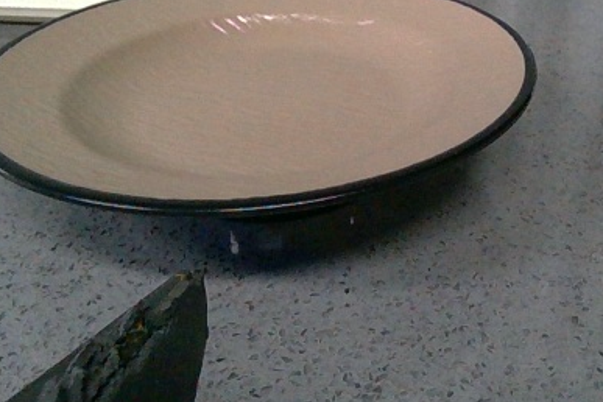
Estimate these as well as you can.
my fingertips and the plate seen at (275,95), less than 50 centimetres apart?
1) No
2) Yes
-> 2
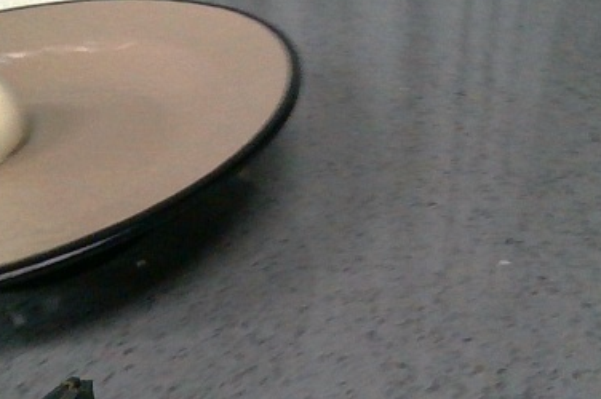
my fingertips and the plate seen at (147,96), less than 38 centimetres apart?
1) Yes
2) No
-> 1
